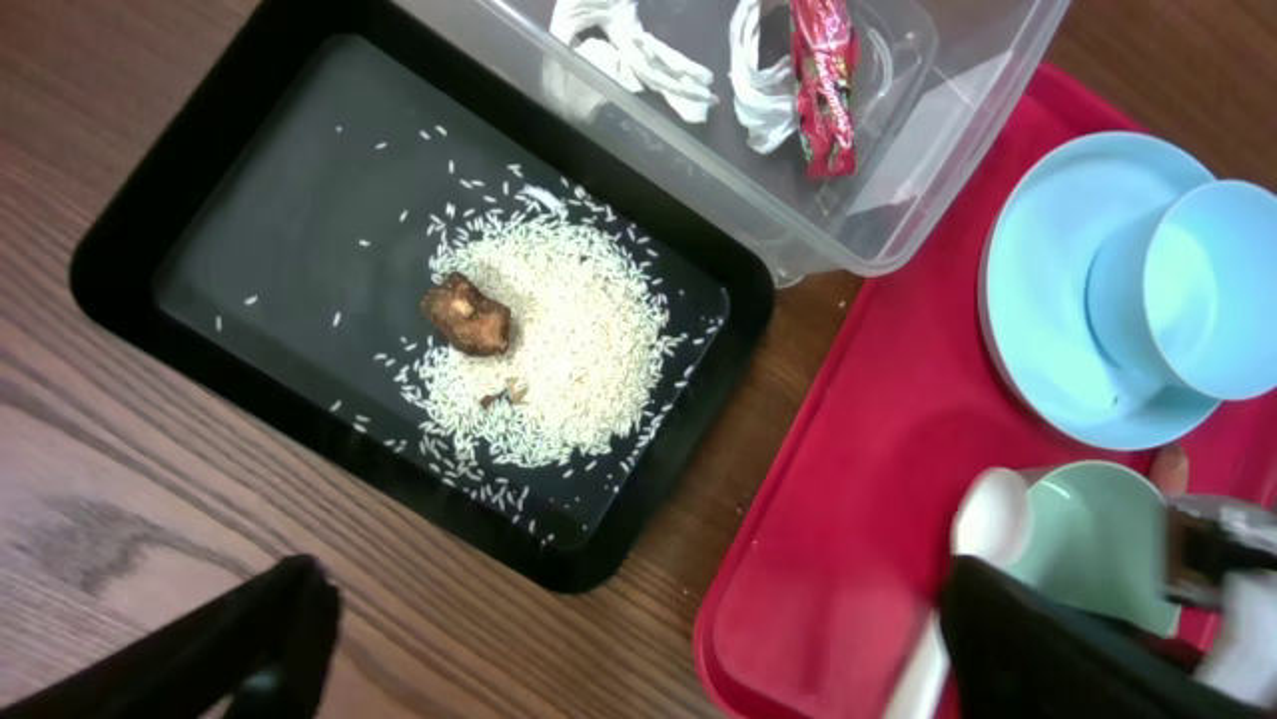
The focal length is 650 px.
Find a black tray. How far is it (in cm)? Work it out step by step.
Location: (250, 202)
Endpoints: (177, 117), (687, 457)
Apparent span = √((687 - 177)² + (457 - 117)²) = 613 px
True span ≈ 27.4 cm
Depth = focal length × true span / apparent span = 650 × 27.4 / 613 = 29.1 cm
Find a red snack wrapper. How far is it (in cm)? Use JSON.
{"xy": [827, 40], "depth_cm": 32.6}
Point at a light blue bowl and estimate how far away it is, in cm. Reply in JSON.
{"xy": [1182, 286], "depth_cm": 39.2}
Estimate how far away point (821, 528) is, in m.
0.360
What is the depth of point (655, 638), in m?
0.346
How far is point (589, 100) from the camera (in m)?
0.252
